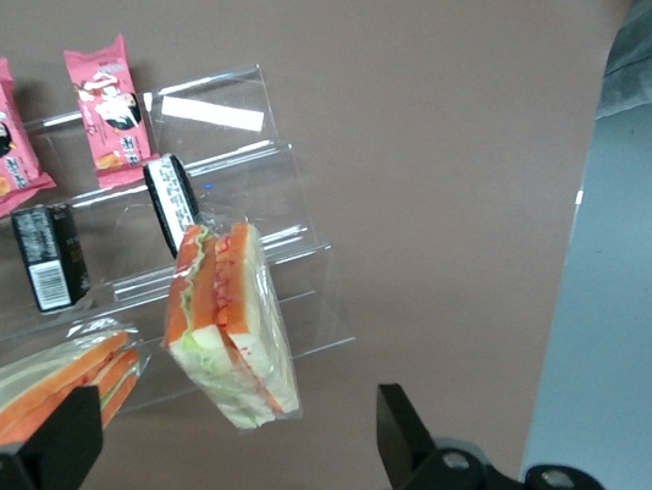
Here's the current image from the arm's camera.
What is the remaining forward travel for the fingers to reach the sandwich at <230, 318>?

Estimated 79 millimeters.

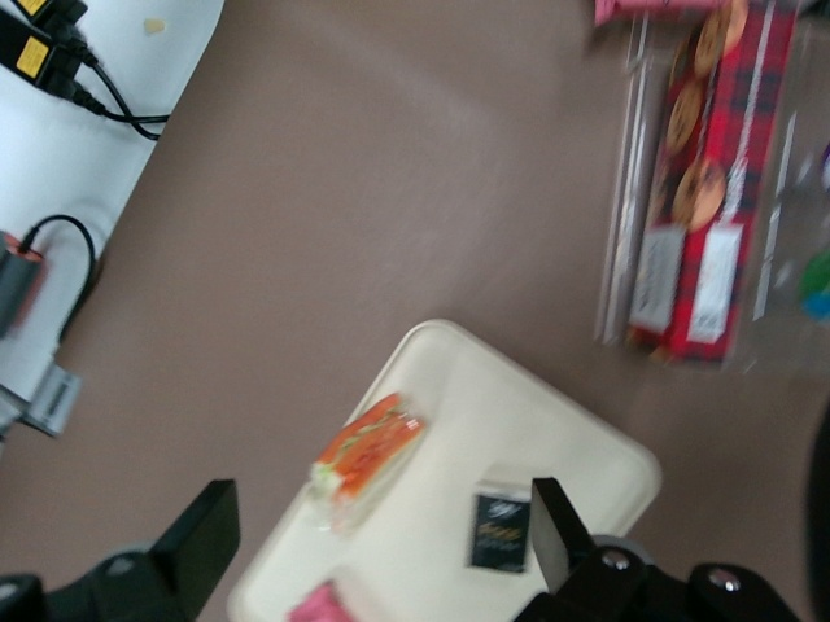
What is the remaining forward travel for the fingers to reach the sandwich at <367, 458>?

Estimated 233 millimeters.

